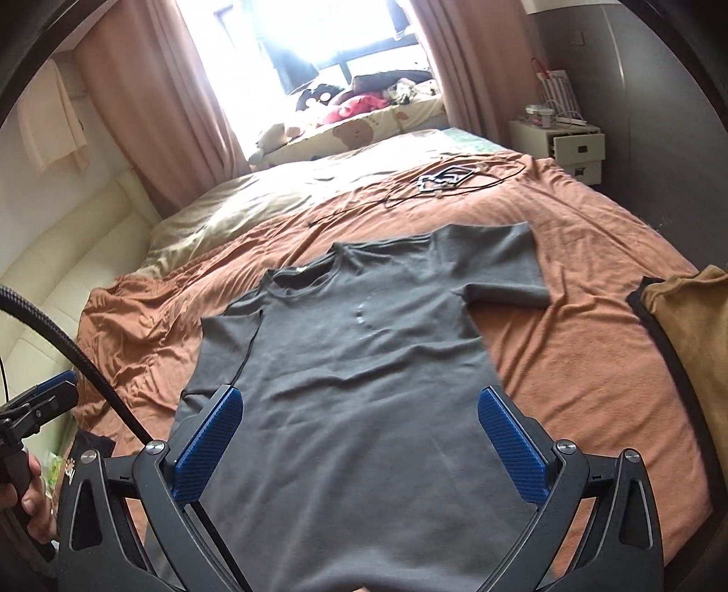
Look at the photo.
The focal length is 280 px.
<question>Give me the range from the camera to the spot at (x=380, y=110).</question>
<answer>about 50.5 in</answer>
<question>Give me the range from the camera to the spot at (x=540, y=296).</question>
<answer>about 14.0 in</answer>
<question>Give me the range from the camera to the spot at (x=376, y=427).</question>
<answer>about 12.5 in</answer>
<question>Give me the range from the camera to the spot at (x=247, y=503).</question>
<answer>about 11.0 in</answer>
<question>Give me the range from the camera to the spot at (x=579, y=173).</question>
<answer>about 40.3 in</answer>
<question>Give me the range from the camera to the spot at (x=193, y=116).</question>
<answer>about 42.5 in</answer>
